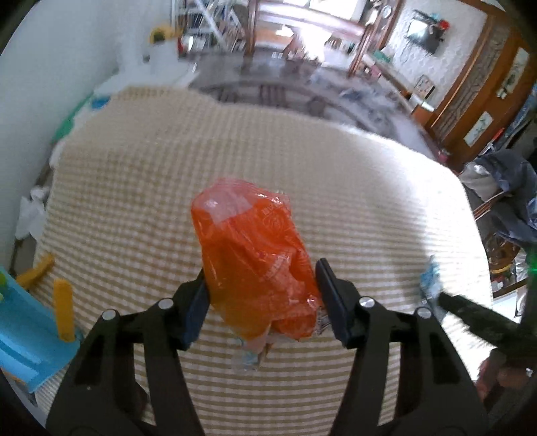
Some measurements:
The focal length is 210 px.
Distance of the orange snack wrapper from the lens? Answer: Estimated at 9.5 centimeters.
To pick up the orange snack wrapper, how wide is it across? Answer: Probably around 5.4 centimeters.
